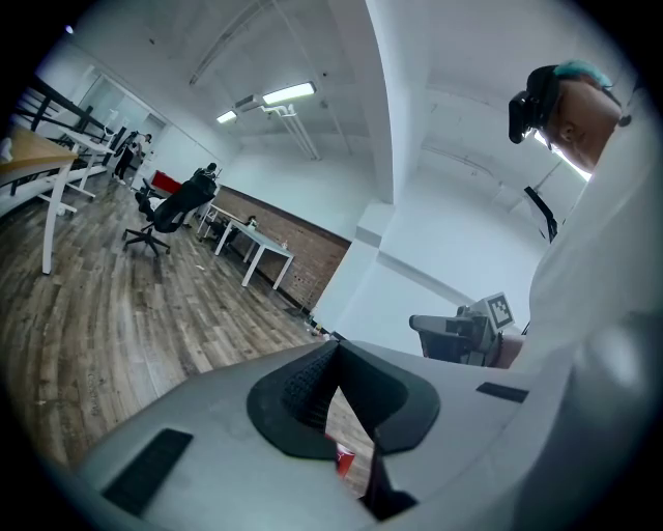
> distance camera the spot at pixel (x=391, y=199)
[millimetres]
about 1988 mm
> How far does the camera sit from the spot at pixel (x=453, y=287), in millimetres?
about 1802 mm
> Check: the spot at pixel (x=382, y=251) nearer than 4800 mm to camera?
yep
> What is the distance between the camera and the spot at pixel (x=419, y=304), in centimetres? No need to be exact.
about 201 cm
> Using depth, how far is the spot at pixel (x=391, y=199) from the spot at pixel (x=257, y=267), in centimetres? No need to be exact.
about 278 cm
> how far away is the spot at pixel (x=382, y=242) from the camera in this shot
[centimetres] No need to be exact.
about 216 cm
